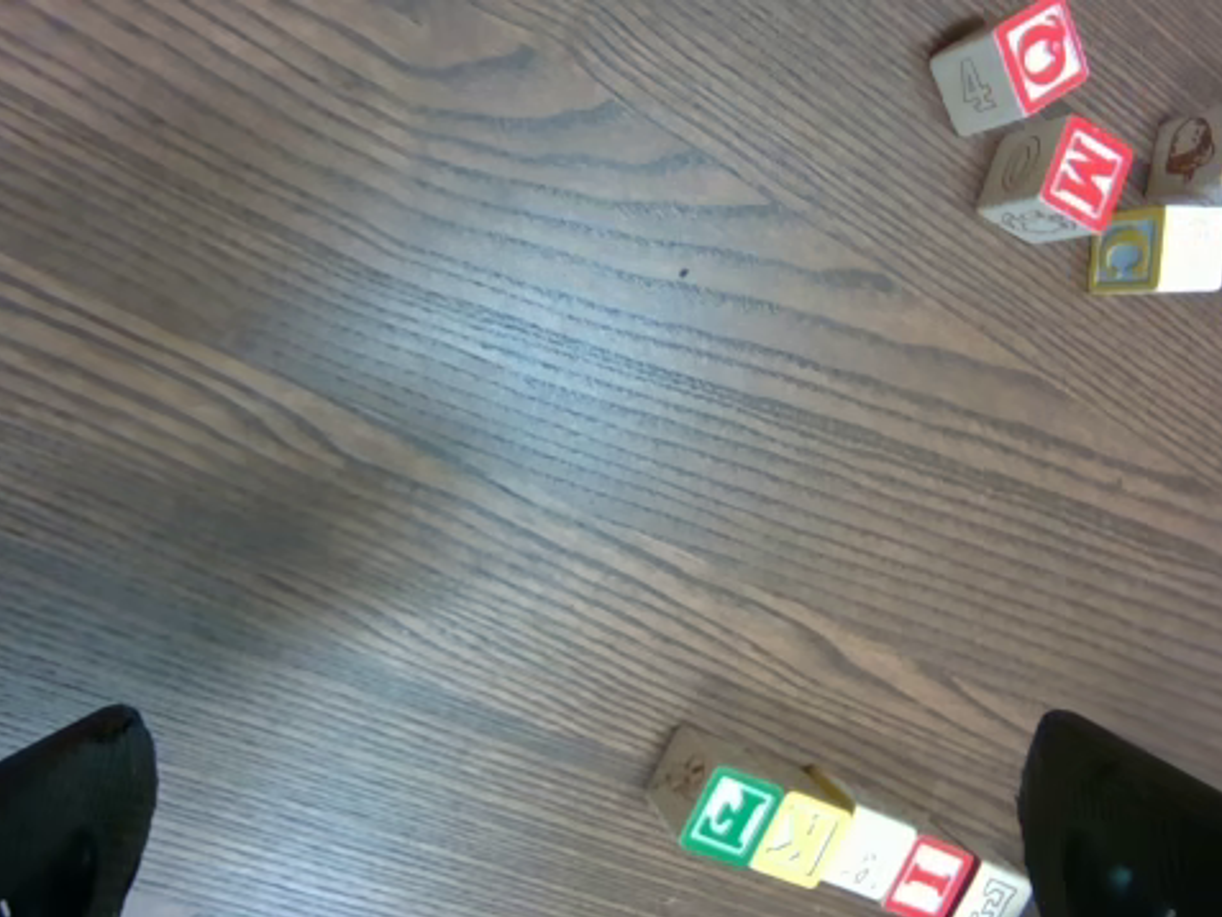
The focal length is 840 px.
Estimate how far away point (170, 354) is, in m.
0.231
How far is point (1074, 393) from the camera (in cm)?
32.7
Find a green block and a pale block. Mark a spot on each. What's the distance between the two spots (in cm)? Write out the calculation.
Green block: pixel (736, 808), depth ≈ 27.2 cm
Pale block: pixel (1054, 183), depth ≈ 27.3 cm
Difference across the image ≈ 23.1 cm
Depth difference = 27.3 − 27.2 = 0.1 cm
Distance = √(difference across the image² + depth difference²) = √(23.1² + 0.1²) = 23.1 cm
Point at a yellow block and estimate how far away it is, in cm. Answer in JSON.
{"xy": [810, 823], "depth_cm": 28.1}
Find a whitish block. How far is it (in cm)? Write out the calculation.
Pixel: (1164, 244)
Edge pixels: (1159, 206), (1159, 293)
Size in the image = 293 − 206 = 87 px
Physical size ≈ 3.1 cm
Depth = focal length × physical size ÷ size in the image = 840 × 3.1 ÷ 87 = 29.9 cm
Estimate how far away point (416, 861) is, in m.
0.274
